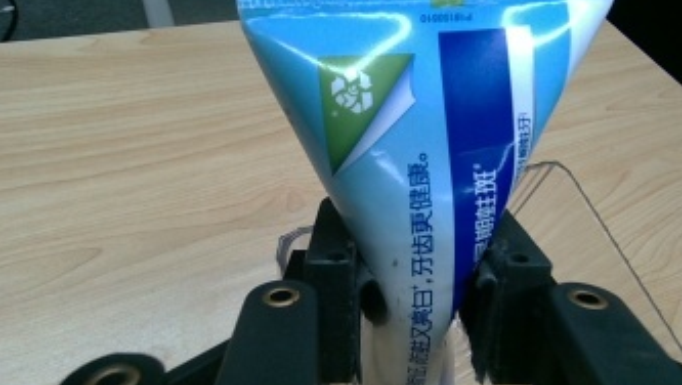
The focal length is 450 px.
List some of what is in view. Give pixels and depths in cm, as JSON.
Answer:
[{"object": "tube", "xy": [412, 142], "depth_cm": 6.9}]

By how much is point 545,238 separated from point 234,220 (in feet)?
0.539

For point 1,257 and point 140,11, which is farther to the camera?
point 140,11

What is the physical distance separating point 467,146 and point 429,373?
0.146 ft

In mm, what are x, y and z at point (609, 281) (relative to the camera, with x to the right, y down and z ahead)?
(94, 31, 149)

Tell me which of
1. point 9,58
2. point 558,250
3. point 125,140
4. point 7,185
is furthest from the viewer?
point 9,58

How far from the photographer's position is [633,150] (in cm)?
35.3

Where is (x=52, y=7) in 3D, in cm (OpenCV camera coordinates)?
(-78.0, -50.1, 125.2)

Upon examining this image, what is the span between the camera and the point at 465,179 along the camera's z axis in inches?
2.79

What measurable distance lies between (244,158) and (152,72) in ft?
0.314

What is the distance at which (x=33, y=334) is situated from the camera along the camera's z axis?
0.669 feet

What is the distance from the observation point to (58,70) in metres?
0.298

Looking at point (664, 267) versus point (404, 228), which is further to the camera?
point (664, 267)

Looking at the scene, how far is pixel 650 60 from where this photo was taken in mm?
443

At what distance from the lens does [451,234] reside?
0.242ft

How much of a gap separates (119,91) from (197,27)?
0.085 meters

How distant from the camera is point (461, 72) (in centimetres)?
6.7

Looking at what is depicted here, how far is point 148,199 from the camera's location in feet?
0.833
